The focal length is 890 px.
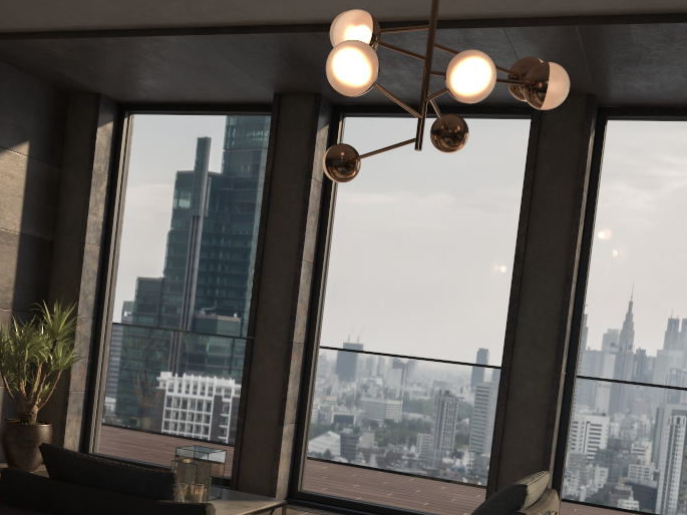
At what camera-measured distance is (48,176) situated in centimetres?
722

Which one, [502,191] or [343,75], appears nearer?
[343,75]

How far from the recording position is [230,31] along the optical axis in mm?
5555

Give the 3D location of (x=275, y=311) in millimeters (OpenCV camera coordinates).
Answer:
(-502, 396, 6520)

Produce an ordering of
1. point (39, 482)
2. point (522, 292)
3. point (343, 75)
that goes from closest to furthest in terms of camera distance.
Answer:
point (39, 482) → point (343, 75) → point (522, 292)

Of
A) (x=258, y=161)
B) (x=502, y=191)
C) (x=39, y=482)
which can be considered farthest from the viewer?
(x=258, y=161)

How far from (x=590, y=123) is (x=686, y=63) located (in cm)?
81

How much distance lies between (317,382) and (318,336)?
0.35 metres

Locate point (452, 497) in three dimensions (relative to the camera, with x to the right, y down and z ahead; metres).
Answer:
(0.78, 1.70, 6.14)

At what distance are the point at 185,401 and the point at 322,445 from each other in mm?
1229

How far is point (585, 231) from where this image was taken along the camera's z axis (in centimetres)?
604

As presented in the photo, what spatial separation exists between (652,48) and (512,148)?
1.46 m

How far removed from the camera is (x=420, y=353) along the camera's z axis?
636 centimetres

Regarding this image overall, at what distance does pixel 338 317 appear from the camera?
21.7ft

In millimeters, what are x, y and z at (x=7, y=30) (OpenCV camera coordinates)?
(-2244, -1502, 6126)

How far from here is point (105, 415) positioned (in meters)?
7.23

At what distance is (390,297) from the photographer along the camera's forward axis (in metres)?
6.50

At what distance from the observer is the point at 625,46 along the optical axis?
5030 millimetres

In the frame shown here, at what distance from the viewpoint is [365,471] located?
6386 mm

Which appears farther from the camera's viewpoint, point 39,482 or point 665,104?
point 665,104

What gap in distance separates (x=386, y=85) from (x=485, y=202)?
3.48 feet

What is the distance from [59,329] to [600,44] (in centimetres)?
411

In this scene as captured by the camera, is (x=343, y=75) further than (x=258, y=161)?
No
